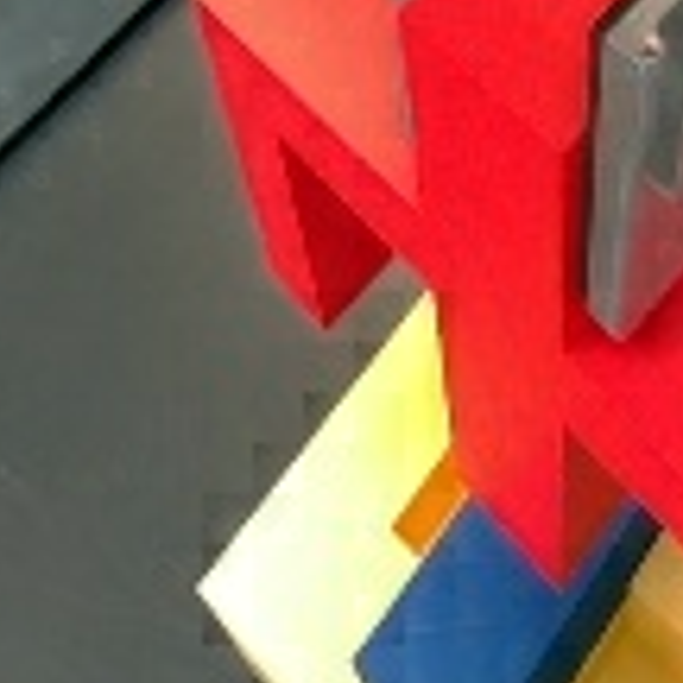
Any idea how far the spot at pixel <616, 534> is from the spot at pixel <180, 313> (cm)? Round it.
Approximately 22 cm.

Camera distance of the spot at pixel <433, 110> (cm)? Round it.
Maybe 14 cm.

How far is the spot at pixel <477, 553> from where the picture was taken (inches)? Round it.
Approximately 10 in.

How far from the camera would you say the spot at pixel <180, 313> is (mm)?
Looks like 414 mm.

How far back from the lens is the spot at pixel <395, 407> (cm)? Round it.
The depth is 31 cm.

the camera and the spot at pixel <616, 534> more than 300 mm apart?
Nope.

